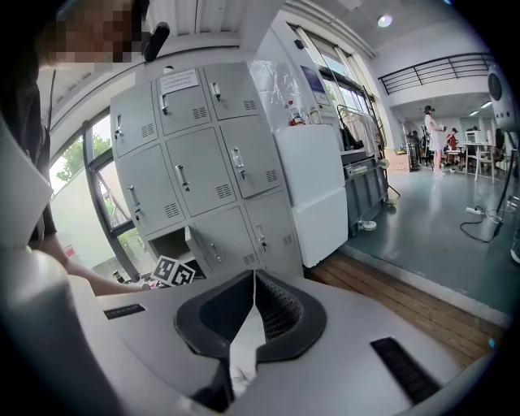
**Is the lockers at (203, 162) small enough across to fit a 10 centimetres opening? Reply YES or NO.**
NO

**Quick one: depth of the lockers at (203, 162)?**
about 57.9 centimetres

